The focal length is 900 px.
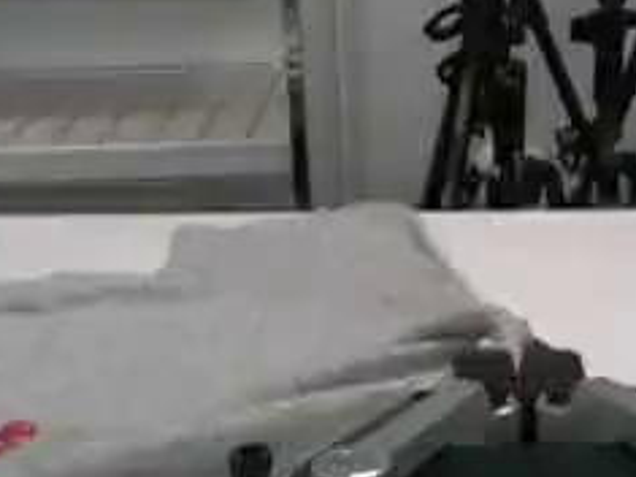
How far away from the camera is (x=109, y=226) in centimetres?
71.3

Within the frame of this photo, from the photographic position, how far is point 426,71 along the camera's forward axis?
5.168 feet

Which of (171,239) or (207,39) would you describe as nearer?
(171,239)

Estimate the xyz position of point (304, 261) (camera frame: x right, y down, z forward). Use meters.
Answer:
(-0.007, 0.015, 0.618)

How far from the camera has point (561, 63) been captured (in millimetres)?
1178

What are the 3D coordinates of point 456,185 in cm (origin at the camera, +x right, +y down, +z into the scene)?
(18.1, -6.9, 116.1)

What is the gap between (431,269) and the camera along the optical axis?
575 mm

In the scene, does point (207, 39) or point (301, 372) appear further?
point (207, 39)

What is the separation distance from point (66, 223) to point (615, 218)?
1.365ft

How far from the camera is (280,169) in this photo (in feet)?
3.545

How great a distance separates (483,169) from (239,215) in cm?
51.8

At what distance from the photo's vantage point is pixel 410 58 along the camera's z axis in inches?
61.74

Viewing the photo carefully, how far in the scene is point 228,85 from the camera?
134.8cm

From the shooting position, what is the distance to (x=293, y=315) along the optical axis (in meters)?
0.551

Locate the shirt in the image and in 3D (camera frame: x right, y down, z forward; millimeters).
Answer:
(25, 367), at (-154, 68, 530)

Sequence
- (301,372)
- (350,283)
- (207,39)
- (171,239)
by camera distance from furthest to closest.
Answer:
(207,39)
(171,239)
(350,283)
(301,372)

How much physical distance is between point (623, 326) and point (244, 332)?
0.220 metres

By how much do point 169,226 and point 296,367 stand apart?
245 mm
